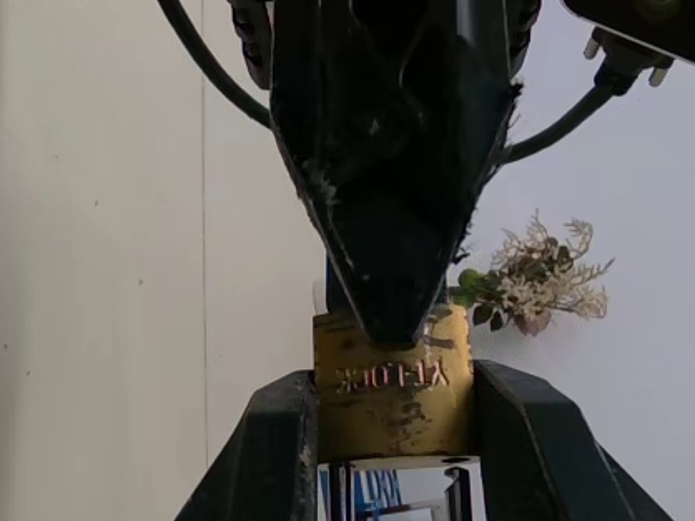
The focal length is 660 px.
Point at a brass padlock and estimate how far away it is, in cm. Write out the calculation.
Pixel: (394, 406)
Edges: (319, 391), (473, 383)
Apparent span = √((473 - 319)² + (391 - 383)²) = 154 px
Real span ≈ 2.2 cm
Distance from the camera = focal length × real span / apparent span = 660 × 2.2 / 154 = 9.4 cm
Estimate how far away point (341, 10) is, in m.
0.08
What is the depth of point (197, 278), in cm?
38.0
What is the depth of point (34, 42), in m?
0.27
